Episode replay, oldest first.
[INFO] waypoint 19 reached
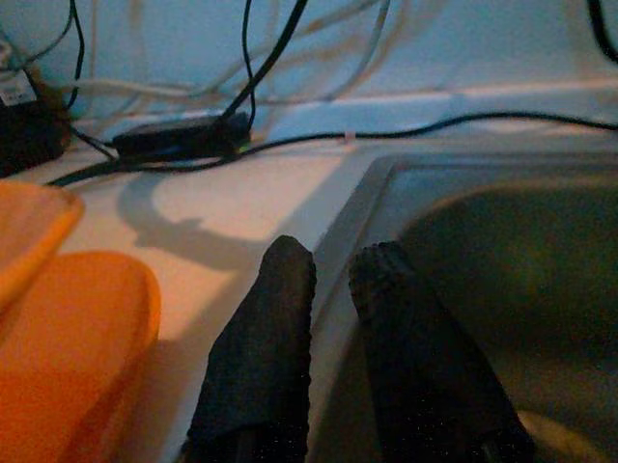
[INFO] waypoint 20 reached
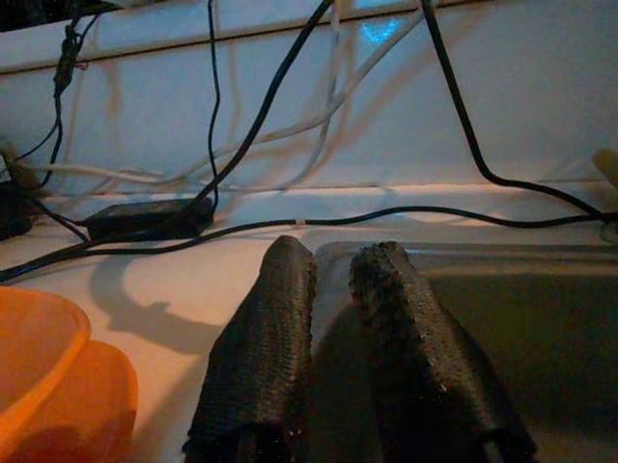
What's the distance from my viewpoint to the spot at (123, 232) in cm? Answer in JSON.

{"result_cm": 41.6}

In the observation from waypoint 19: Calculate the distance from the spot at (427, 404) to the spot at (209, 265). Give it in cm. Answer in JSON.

{"result_cm": 15.9}

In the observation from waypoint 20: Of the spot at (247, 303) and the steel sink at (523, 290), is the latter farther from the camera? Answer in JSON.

{"result": true}

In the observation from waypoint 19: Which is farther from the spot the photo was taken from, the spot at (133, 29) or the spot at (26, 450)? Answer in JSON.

{"result": "spot at (133, 29)"}

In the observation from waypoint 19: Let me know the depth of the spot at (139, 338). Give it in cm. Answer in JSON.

{"result_cm": 14.9}

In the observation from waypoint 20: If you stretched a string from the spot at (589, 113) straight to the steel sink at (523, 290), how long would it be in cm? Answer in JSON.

{"result_cm": 15.7}

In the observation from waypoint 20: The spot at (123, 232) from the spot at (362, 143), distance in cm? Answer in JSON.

{"result_cm": 27.0}

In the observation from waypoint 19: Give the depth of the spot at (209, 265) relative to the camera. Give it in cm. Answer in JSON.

{"result_cm": 20.3}

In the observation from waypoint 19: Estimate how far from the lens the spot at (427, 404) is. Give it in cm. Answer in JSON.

{"result_cm": 6.1}

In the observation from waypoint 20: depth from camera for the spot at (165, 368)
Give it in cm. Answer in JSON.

{"result_cm": 22.0}

